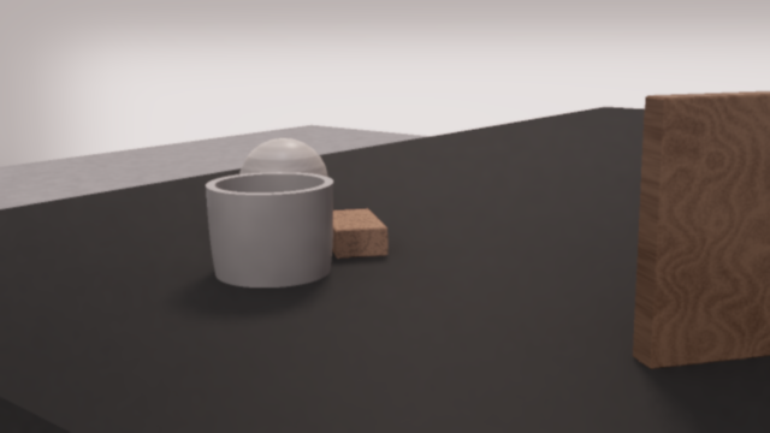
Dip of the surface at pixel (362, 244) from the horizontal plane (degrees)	90°
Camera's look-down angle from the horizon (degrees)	12°
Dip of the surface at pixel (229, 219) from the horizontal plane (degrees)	89°
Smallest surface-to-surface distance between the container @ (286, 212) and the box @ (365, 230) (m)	0.009 m
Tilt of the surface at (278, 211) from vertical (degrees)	1°
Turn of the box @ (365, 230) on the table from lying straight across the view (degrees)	78°
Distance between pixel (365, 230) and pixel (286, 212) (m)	0.073 m
